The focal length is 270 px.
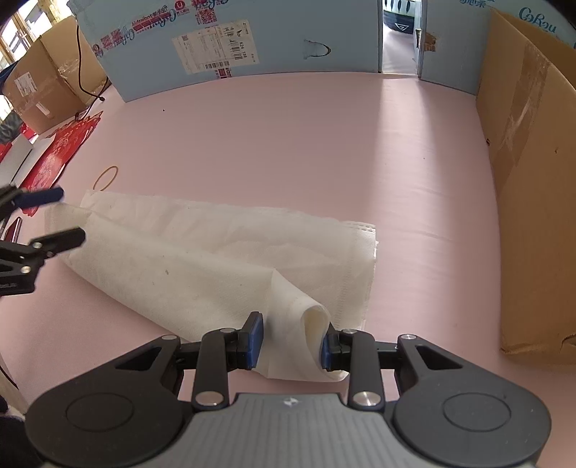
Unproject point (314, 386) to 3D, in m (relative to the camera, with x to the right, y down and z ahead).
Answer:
(0.014, 0.075, 0.143)

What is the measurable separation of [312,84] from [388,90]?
0.319 feet

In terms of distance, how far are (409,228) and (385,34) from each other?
43.9 cm

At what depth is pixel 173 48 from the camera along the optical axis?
0.978 feet

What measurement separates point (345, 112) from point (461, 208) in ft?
0.528

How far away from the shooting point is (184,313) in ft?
0.541

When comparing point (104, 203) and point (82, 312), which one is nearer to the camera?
point (82, 312)

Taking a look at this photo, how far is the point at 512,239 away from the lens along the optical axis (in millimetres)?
148

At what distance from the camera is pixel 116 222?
22.4cm

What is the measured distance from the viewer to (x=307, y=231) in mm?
200

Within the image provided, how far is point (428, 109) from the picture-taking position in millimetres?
248

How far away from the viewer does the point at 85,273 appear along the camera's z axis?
0.689ft

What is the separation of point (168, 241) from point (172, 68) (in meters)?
0.333

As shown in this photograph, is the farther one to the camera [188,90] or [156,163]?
[188,90]

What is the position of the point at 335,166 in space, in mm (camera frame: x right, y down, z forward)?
(41, -80, 229)

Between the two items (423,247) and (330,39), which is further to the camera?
(330,39)

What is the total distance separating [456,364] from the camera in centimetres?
6.5
